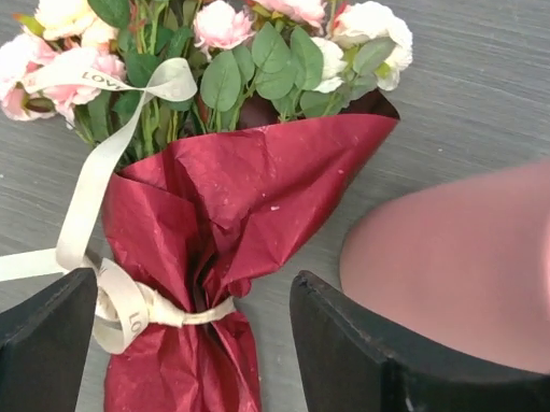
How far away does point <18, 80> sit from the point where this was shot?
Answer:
roughly 36.9cm
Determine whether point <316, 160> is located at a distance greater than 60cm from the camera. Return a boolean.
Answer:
false
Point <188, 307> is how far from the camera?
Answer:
roughly 34.7cm
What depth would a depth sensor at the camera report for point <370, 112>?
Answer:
roughly 41.4cm
